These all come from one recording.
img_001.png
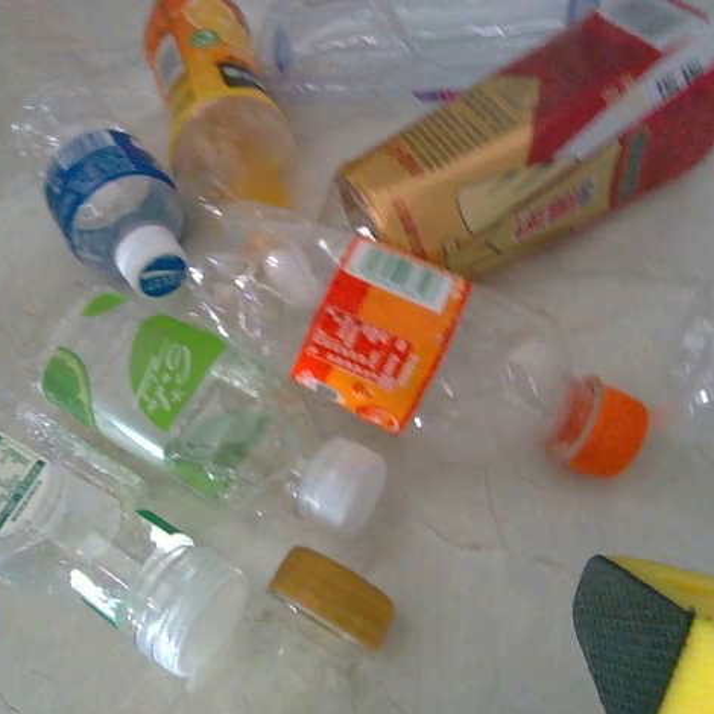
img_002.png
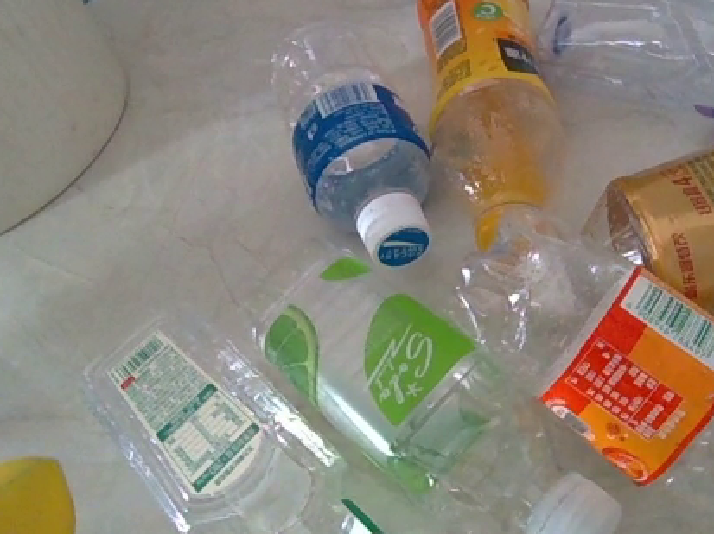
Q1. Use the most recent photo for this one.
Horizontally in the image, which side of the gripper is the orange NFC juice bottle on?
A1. right

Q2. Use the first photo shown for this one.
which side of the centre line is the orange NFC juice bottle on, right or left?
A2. left

